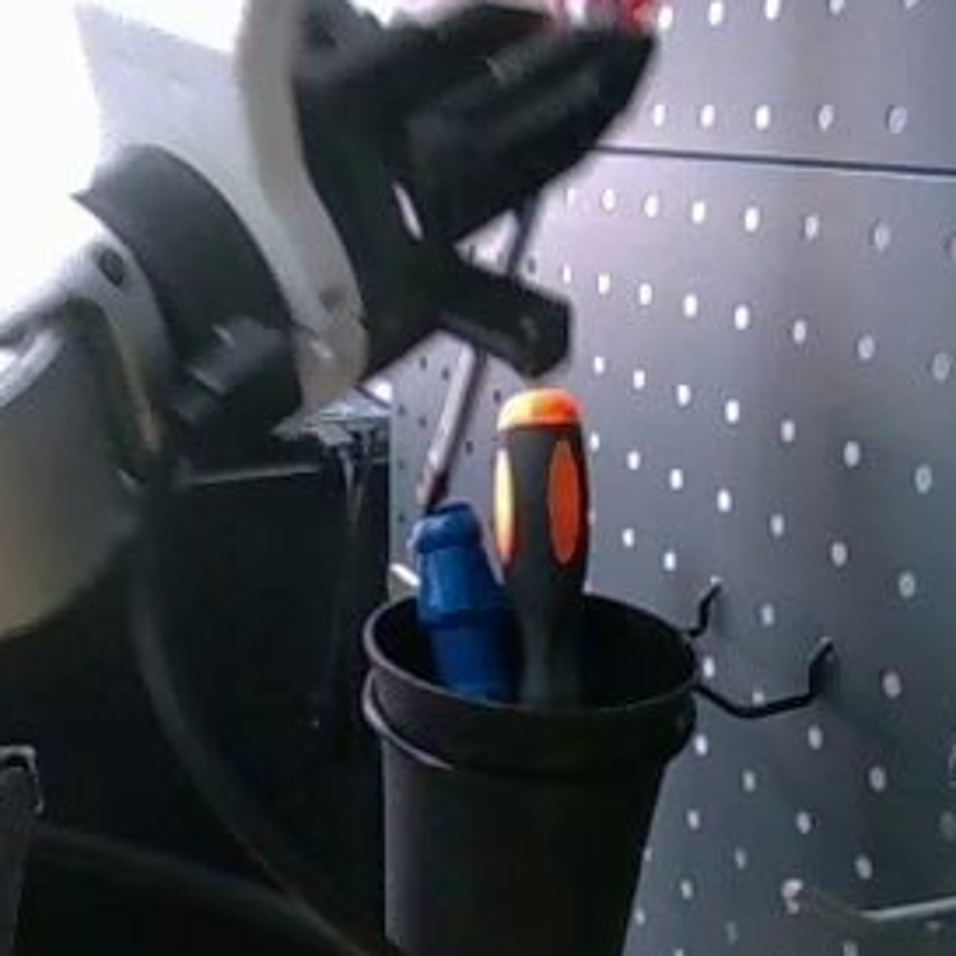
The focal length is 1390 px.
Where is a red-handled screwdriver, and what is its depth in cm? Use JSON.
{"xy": [541, 488], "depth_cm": 35.5}
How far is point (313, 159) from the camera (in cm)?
22.4
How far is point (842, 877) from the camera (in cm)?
33.6
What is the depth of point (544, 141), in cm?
25.7
